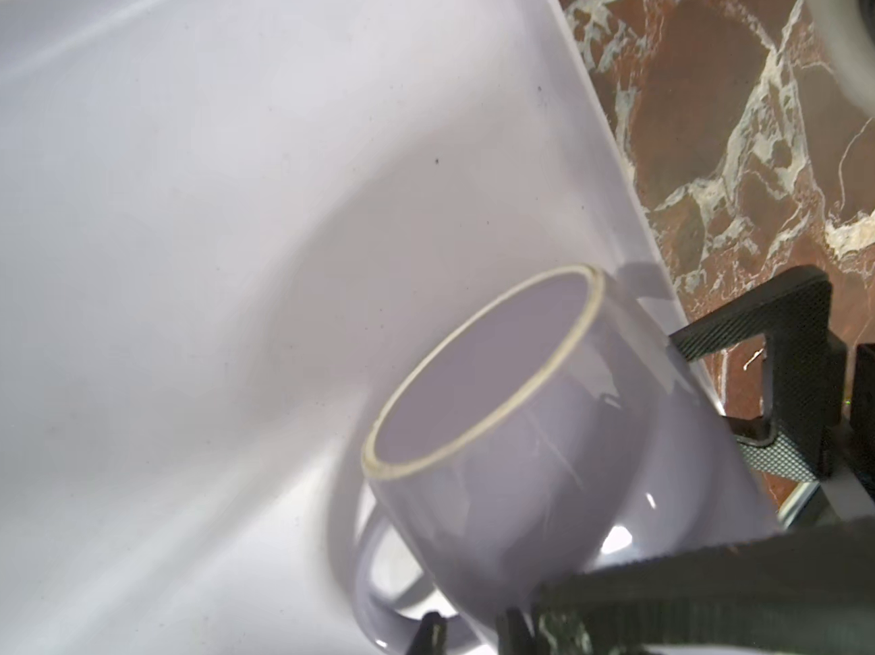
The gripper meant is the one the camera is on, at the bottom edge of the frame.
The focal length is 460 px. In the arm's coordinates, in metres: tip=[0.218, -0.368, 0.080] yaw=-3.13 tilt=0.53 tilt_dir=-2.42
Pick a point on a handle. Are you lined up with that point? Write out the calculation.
Handle: at (392, 629)
Going straight down, the gripper lands at: (459, 626)
Offset right in the picture ≈ 0.001 m
Offset up in the picture ≈ -0.039 m
Picture right, in the arm's axes = (cos(yaw), sin(yaw)) = (cos(-3.13), sin(-3.13)) = (-1.000, -0.012)
Picture up, in the arm's axes = (-sin(yaw), cos(yaw)) = (0.012, -1.000)
Move = offset right * picture right + offset up * picture up = 0.001 * (-1.000, -0.012) + (-0.039) * (0.012, -1.000) = (-0.001, 0.039) m
Target = tip + move = (0.218, -0.368) + (-0.001, 0.039) = (0.217, -0.329) m
Distance to move = sqrt((-0.001)^2 + 0.039^2) = 0.039 m
Lined up (within 0.02 m)? 0.039 >= 0.02, so no
